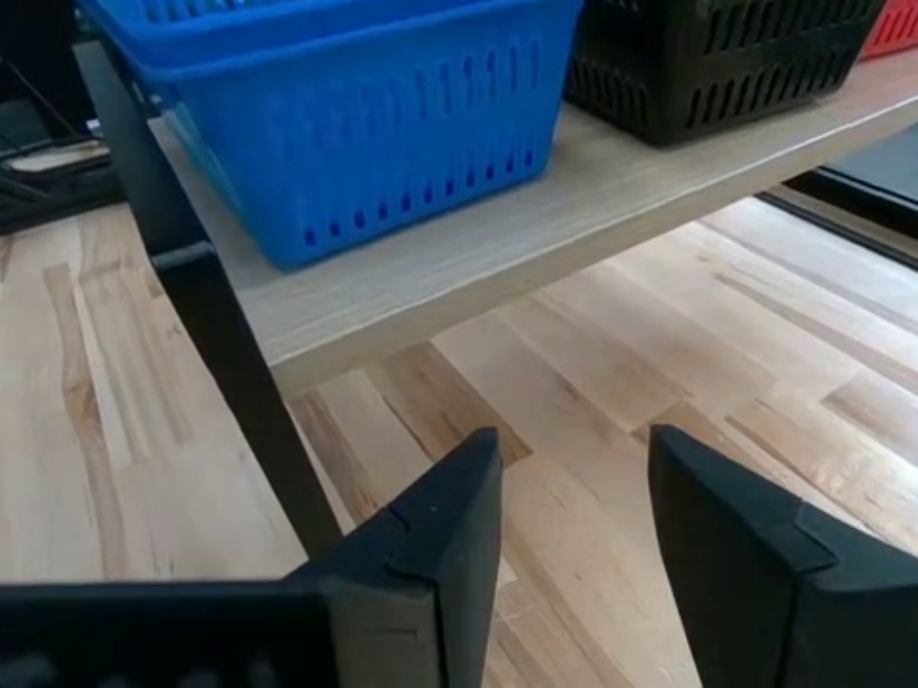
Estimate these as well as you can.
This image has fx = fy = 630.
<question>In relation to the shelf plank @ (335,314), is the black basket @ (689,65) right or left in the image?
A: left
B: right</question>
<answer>B</answer>
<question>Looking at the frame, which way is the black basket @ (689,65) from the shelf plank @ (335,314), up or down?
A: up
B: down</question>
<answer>A</answer>
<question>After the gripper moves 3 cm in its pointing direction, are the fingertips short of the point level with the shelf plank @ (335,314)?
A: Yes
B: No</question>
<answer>A</answer>
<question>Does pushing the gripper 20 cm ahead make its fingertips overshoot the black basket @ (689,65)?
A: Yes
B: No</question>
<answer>A</answer>
